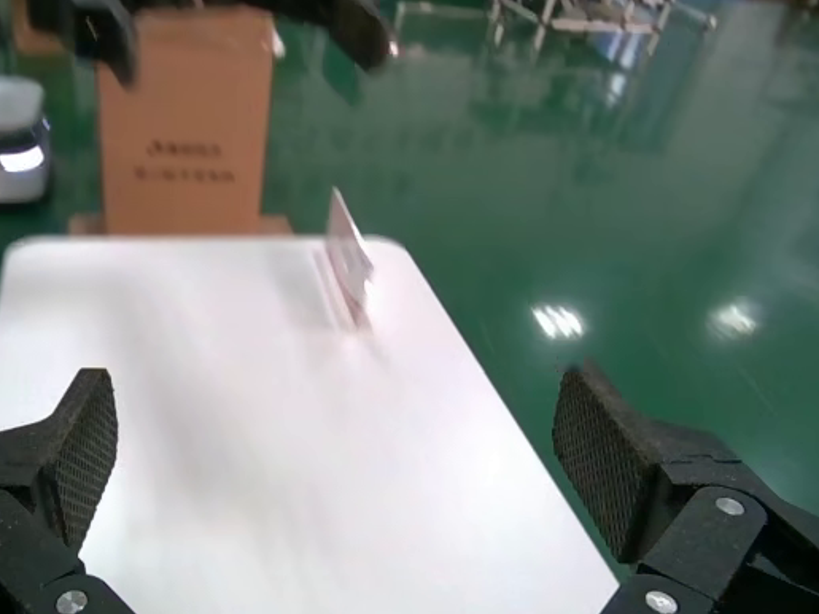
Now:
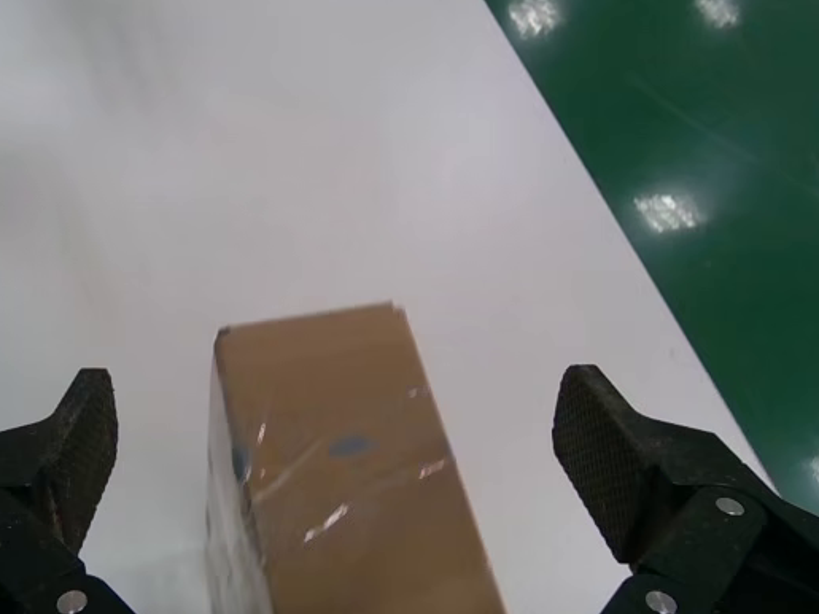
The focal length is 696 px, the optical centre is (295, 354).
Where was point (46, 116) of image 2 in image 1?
[151, 579]
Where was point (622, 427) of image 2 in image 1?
on the gripper
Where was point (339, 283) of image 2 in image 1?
out of view
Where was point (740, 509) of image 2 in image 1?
on the gripper
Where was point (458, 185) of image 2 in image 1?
out of view
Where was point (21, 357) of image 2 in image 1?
out of view
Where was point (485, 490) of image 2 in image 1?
out of view
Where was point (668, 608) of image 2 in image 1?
on the gripper
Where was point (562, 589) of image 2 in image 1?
out of view
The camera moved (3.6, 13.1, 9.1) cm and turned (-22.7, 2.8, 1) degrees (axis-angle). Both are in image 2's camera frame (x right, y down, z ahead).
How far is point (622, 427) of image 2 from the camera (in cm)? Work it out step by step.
In image 1: it moves with the camera, so can't triangulate
Depth by eye ≈ 12.1 cm
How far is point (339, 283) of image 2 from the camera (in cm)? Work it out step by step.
In image 1: out of view, so can't triangulate
Depth by eye ≈ 47.0 cm
